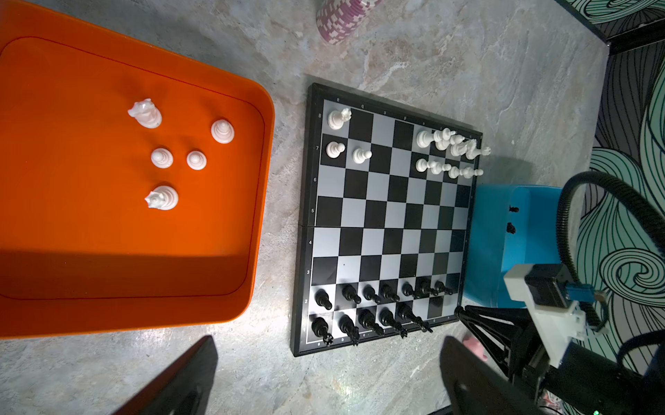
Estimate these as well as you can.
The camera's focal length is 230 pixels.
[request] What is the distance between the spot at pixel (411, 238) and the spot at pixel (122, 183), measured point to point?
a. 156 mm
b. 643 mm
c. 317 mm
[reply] c. 317 mm
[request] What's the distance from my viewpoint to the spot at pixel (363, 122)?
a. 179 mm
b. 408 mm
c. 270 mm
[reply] c. 270 mm
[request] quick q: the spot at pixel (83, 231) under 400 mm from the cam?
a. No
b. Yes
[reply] b. Yes
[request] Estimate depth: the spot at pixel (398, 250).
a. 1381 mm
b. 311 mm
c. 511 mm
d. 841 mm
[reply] b. 311 mm
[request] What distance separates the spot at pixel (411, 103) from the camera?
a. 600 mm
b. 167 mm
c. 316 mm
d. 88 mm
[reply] c. 316 mm
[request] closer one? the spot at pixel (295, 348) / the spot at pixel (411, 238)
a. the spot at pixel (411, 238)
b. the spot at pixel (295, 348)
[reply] b. the spot at pixel (295, 348)
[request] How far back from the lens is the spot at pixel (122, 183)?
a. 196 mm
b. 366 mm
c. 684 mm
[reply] a. 196 mm
